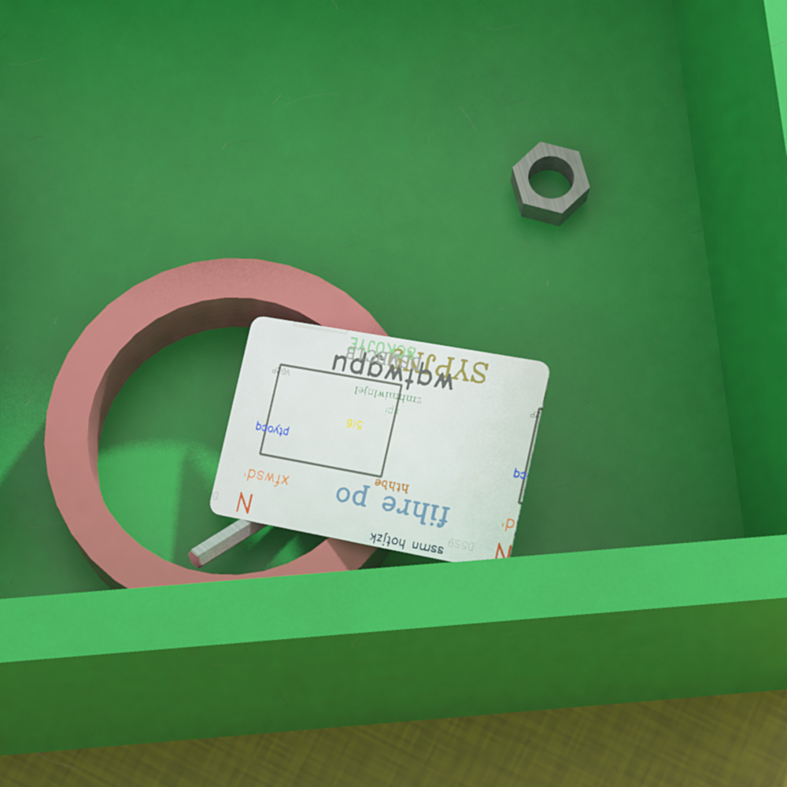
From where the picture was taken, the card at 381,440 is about 609 millimetres away.
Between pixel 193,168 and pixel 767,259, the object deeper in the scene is pixel 193,168.
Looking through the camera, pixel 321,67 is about 676 millimetres away.
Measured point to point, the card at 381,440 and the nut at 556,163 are 105 millimetres apart.
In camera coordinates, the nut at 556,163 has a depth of 662 millimetres.
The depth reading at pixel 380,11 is 682 millimetres.
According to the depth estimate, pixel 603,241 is 661 millimetres from the camera.
